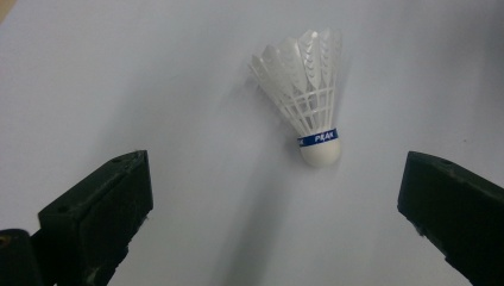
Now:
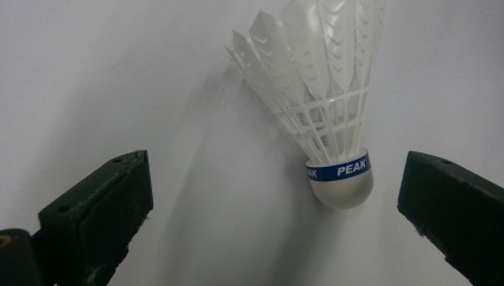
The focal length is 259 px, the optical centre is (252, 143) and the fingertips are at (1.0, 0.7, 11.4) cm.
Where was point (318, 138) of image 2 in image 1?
[303, 118]
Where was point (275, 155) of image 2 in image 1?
[278, 135]
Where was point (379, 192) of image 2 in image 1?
[349, 160]
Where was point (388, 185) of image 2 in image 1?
[358, 153]
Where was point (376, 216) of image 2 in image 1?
[347, 175]
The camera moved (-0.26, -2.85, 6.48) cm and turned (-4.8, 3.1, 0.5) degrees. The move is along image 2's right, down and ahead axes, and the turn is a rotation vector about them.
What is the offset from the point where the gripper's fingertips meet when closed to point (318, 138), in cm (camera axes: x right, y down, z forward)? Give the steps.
Match in image 1: (303, 118)
Lens distortion: small
Corrected for the turn = (303, 118) rotated by (4.8, -3.1, -0.5) degrees = (289, 96)
Disparity in y = 96 - 138 = -42 px
Pixels from centre = 96 - 143 = -47 px
Depth = (focal length * move down - pixels from centre * move ahead) / disparity = (259 * (-2.85) - (-47) * 6.48) / (-42) = (-738.15 - (-304.56)) / (-42) = -433.59 / (-42) = 10.3 cm
Right of the camera = (x - centre x) * depth / focal length = (318 - 252) * 10.3 / 259 = 2.6 cm
Down from the camera = (y - centre y) * depth / focal length = (138 - 143) * 10.3 / 259 = -0.2 cm
From the fingertips = (right, down, depth) - fingertips = (2.6, -0.2, 10.3) - (1.0, 0.7, 11.4) = (1.6, -0.9, -1.1) cm
Would closing now pinch that exact spot? maybe
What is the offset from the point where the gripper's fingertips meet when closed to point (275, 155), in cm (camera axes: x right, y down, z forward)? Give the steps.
Match in image 1: (278, 135)
Lens distortion: small
Corrected for the turn = (278, 135) rotated by (4.8, -3.1, -0.5) degrees = (264, 113)
Disparity in y = 113 - 155 = -42 px
Pixels from centre = 113 - 143 = -30 px
Depth = (focal length * move down - pixels from centre * move ahead) / disparity = (259 * (-2.85) - (-30) * 6.48) / (-42) = (-738.15 - (-194.4)) / (-42) = -543.75 / (-42) = 12.9 cm
Right of the camera = (x - centre x) * depth / focal length = (275 - 252) * 12.9 / 259 = 1.1 cm
Down from the camera = (y - centre y) * depth / focal length = (155 - 143) * 12.9 / 259 = 0.6 cm
From the fingertips = (right, down, depth) - fingertips = (1.1, 0.6, 12.9) - (1.0, 0.7, 11.4) = (0.1, -0.1, 1.5) cm
Would closing now pinch that exact spot? no
